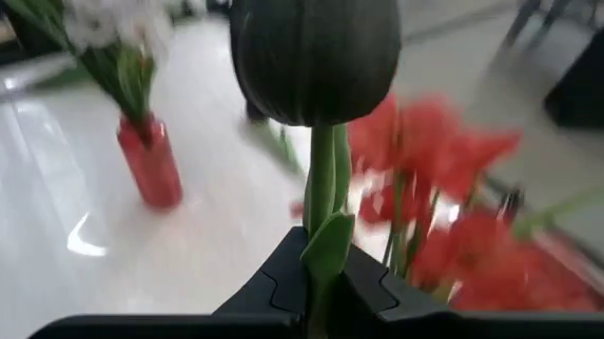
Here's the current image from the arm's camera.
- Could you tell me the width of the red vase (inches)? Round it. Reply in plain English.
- In reality, the red vase is 2 inches wide.
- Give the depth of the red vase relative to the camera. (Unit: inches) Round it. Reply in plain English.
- The depth of the red vase is 14 inches.
